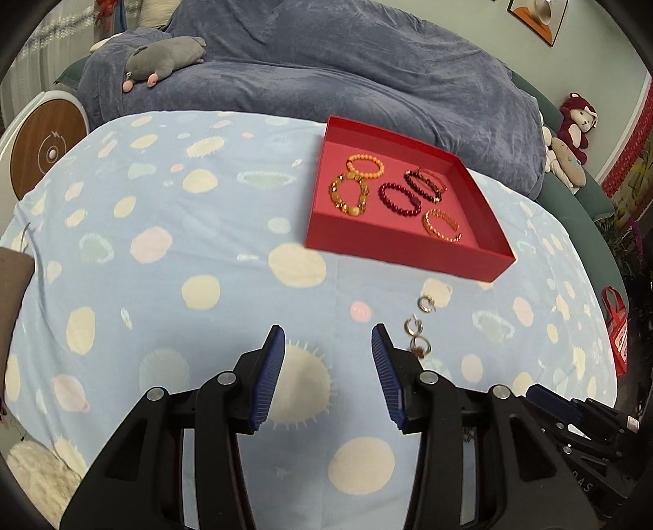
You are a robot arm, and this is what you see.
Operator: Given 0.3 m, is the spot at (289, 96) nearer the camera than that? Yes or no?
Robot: No.
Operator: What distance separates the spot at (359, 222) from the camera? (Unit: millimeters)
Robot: 209 mm, roughly.
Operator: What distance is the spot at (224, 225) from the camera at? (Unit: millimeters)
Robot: The camera is 238 mm from the spot at (224, 225).
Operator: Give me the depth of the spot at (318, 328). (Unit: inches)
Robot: Estimated at 7.8 in.
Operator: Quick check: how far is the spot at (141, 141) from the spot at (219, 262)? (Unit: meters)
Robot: Best guess: 0.319 m.
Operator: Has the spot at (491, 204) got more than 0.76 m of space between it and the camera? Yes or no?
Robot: No.
